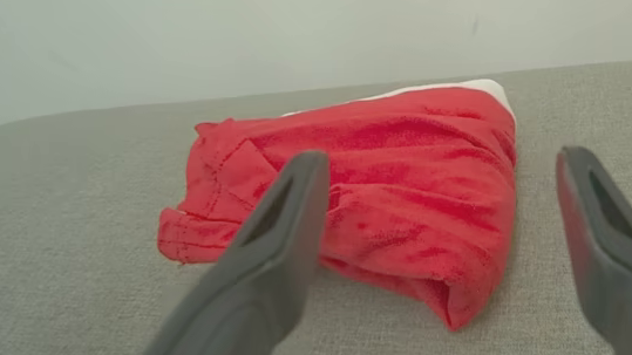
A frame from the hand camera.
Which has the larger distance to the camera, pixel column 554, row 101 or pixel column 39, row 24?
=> Pixel column 39, row 24.
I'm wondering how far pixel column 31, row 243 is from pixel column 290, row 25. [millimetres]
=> About 400 mm apart.
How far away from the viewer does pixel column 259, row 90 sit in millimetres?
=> Roughly 787 mm.
